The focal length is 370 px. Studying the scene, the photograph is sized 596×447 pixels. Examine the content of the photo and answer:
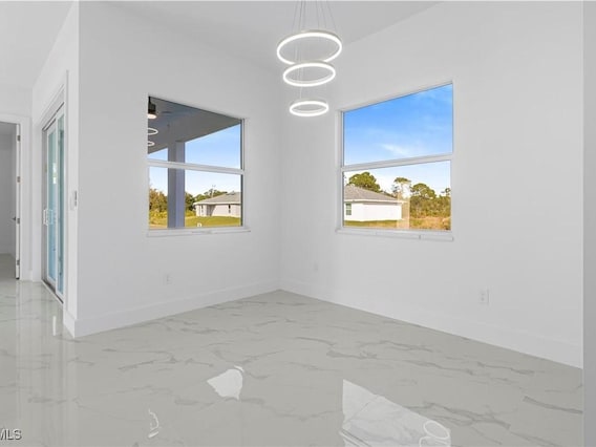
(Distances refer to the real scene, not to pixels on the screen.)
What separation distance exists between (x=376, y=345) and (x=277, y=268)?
2.35 m

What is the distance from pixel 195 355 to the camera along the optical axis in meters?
2.97

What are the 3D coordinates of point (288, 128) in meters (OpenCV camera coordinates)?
(-0.15, -1.35, 5.26)

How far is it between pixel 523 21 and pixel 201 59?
3.27 meters

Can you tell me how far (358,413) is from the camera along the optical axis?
7.12 feet

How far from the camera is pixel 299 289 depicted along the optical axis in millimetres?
5106

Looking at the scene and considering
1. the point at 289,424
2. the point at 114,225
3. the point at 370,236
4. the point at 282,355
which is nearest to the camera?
the point at 289,424

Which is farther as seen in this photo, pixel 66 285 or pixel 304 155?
pixel 304 155

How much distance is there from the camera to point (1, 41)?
13.7ft

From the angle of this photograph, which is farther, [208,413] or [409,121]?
[409,121]

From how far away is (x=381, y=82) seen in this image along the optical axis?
421cm

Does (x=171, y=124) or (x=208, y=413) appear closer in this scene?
(x=208, y=413)

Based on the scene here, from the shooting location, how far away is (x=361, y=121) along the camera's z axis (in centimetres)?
454

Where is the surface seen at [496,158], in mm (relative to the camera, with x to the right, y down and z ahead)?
(1755, -571, 3344)

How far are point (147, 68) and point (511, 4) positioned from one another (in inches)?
137

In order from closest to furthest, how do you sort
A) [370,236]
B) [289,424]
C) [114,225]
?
[289,424], [114,225], [370,236]

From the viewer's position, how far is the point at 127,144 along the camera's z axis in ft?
12.1

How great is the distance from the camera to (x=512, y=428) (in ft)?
6.78

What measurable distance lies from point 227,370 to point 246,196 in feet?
8.93

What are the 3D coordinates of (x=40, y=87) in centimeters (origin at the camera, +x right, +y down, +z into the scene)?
(-373, -197, 522)

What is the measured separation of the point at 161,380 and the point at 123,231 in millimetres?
1752

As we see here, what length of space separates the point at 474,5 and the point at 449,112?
0.95 metres

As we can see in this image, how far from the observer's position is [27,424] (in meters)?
1.97
